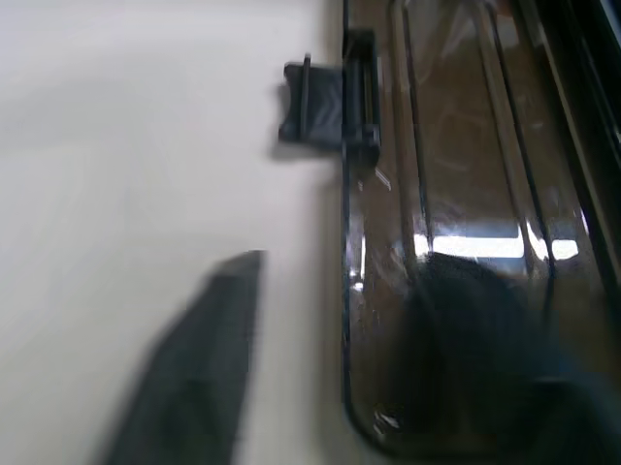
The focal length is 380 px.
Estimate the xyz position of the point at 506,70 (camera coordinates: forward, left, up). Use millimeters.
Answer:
(129, -67, 56)

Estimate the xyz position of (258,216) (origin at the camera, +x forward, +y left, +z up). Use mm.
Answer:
(111, 15, 5)

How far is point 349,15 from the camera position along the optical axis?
13.8 cm

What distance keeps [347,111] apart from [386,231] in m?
0.042

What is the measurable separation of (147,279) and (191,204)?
0.082 feet

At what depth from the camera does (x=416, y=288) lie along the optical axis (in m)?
0.096

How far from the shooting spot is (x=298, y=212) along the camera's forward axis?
11.1 centimetres

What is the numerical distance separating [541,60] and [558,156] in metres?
0.039

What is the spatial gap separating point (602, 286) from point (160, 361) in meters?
0.108

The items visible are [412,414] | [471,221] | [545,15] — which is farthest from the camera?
[545,15]

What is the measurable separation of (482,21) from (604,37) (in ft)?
0.127

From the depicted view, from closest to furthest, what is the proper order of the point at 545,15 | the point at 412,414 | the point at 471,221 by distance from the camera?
the point at 412,414 < the point at 471,221 < the point at 545,15

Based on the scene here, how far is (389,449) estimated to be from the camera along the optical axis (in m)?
0.083

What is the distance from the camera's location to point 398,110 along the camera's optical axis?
0.403ft

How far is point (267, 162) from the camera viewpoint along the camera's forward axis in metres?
0.119

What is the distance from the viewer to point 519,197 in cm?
11.0

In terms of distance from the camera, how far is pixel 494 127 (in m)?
0.120

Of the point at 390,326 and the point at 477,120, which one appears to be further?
the point at 477,120

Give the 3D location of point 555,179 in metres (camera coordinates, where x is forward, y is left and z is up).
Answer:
(0.112, -0.073, 0.016)

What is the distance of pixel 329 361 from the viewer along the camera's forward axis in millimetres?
93

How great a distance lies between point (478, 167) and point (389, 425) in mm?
77

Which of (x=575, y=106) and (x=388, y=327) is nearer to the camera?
(x=388, y=327)

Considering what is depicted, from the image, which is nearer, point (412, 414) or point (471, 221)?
point (412, 414)
